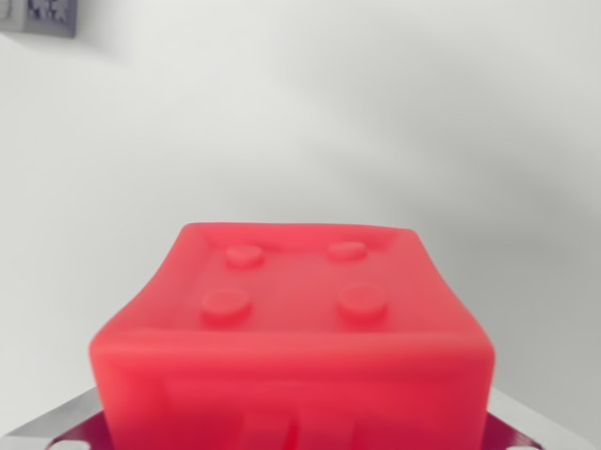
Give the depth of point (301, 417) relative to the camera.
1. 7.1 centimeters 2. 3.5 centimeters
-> 1
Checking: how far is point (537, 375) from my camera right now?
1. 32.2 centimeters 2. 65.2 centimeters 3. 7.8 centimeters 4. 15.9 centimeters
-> 1
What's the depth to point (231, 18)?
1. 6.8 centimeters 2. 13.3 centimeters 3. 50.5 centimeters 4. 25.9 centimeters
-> 4
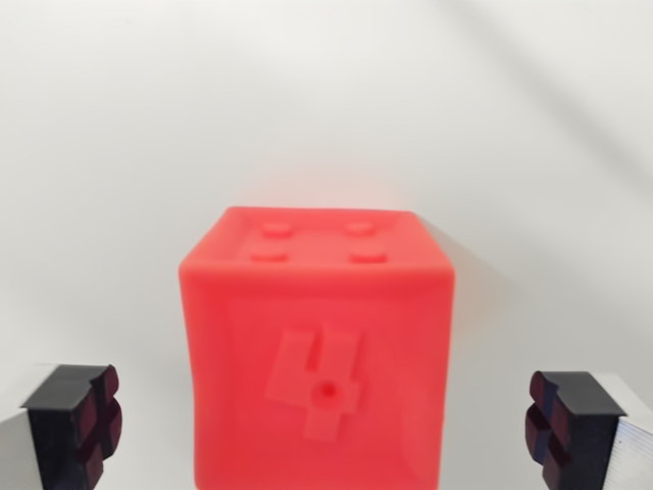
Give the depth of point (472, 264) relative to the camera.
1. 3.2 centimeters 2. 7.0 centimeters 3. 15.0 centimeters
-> 3
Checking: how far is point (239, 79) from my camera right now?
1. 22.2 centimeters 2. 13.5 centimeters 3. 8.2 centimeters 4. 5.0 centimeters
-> 2
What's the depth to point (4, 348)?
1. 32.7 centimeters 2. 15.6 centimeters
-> 2
